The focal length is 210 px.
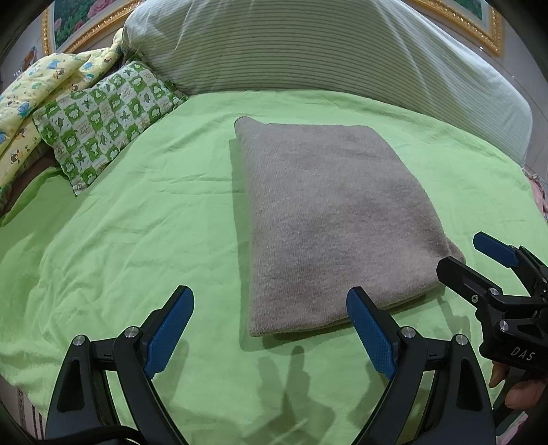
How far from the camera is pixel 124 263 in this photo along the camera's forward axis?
0.23m

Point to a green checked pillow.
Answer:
[102,119]

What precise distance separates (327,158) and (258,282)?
17.9 cm

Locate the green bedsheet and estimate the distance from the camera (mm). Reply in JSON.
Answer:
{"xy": [137, 218], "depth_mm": 278}

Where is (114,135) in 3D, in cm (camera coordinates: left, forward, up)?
(38.7, 37.6, 22.4)

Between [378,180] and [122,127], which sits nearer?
[378,180]

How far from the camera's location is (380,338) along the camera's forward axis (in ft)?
0.24

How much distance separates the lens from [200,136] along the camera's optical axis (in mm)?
379

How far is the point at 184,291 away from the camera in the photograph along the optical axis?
10.6cm

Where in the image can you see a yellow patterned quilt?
(30, 89)

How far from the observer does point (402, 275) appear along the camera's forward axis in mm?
179

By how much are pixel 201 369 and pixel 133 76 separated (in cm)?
67.4

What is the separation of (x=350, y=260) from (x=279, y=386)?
0.454 ft

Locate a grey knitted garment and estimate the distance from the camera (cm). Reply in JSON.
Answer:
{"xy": [328, 218], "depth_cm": 20.4}

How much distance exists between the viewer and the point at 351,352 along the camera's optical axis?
168 mm

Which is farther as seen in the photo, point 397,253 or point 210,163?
point 210,163

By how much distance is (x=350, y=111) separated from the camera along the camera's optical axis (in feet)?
1.50

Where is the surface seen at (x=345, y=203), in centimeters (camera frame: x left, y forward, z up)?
(-7.8, 21.4, 2.3)

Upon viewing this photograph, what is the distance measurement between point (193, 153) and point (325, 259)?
0.30 metres

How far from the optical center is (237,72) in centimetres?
44.9

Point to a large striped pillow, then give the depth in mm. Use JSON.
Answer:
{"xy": [325, 51], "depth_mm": 368}

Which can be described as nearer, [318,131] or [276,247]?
[276,247]
